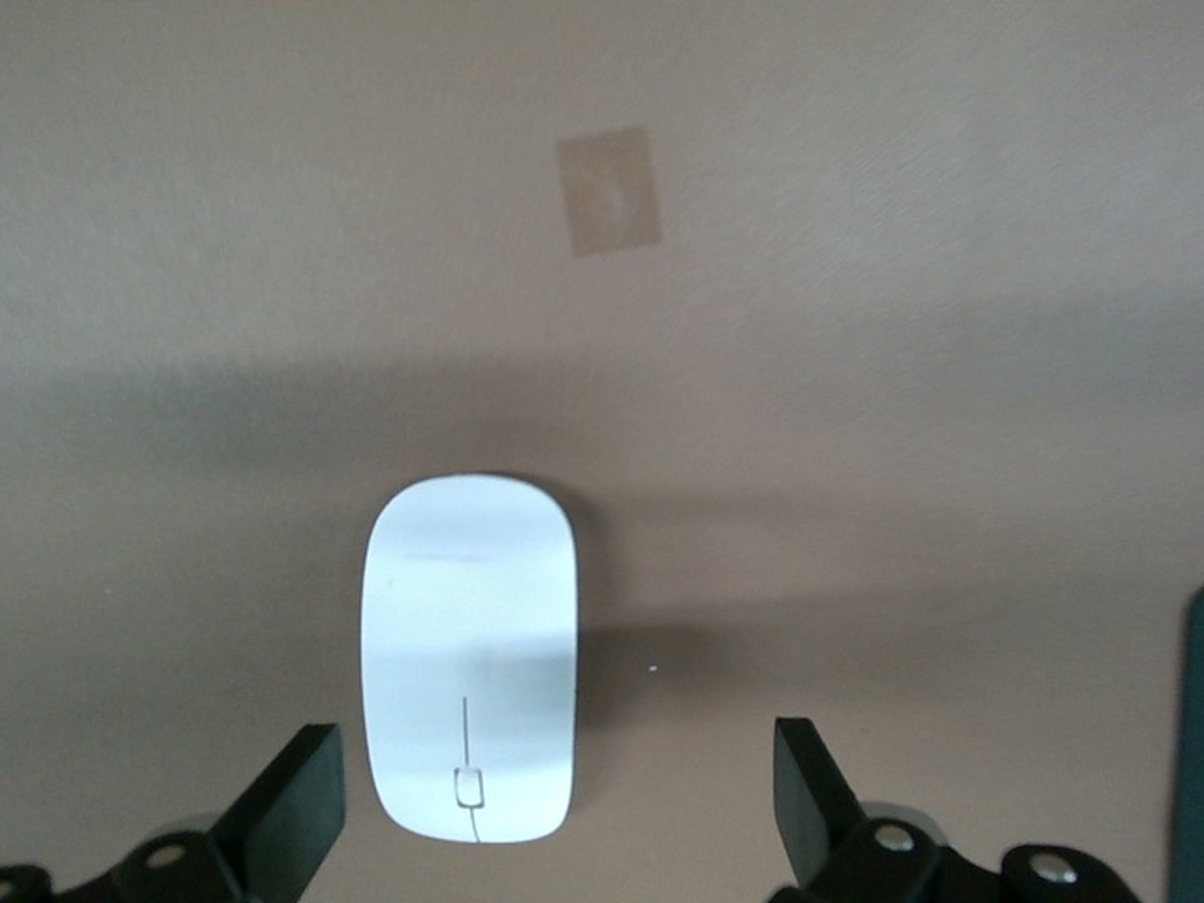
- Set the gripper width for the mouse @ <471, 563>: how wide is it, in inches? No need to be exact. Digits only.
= 2
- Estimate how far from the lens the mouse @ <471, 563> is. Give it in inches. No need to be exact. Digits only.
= 8
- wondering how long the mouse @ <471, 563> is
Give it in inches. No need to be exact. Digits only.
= 4
